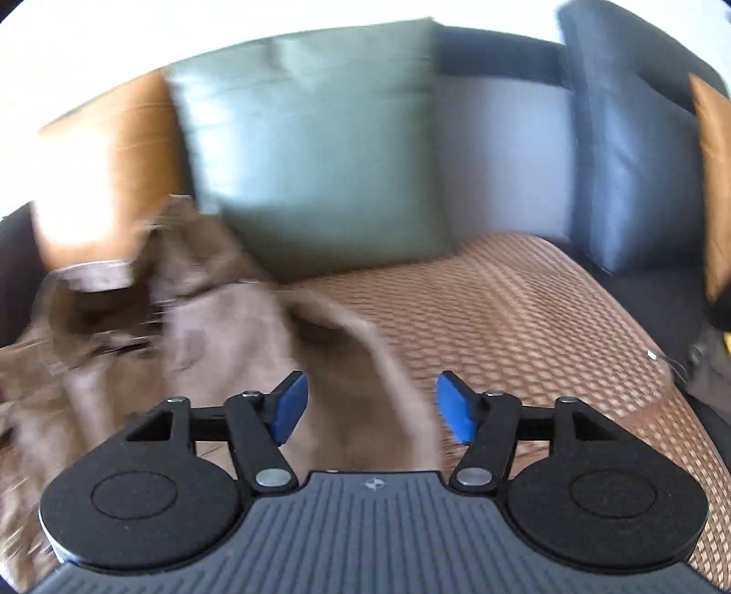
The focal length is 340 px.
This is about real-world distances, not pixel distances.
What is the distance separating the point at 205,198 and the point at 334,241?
212mm

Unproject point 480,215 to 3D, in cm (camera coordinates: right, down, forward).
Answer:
(18.5, -15.2, 56.4)

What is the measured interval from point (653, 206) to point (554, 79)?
0.914 feet

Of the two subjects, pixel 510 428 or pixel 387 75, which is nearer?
pixel 510 428

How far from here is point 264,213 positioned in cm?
45.1

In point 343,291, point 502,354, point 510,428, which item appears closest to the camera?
point 510,428

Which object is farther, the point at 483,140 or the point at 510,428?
the point at 483,140

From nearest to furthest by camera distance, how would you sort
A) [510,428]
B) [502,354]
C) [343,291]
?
[510,428], [502,354], [343,291]

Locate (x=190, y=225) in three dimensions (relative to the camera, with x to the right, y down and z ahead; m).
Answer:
(-0.231, -0.096, 0.377)

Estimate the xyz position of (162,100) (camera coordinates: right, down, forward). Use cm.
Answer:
(-33.6, -32.0, 39.2)

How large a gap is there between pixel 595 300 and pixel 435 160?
0.290 meters

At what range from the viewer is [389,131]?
1.371ft

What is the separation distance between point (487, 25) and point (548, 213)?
367mm

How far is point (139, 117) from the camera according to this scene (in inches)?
14.88

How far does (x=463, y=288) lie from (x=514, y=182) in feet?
0.845

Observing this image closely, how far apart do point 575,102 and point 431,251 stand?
38.9 centimetres

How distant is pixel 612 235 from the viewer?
17.85 inches

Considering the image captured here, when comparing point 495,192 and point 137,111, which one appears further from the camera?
point 495,192

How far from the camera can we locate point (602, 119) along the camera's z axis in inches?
16.02

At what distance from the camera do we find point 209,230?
1.288ft

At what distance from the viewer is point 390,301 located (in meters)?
0.409

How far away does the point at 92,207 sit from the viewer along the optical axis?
1.343 feet

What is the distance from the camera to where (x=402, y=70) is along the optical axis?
38.2 cm
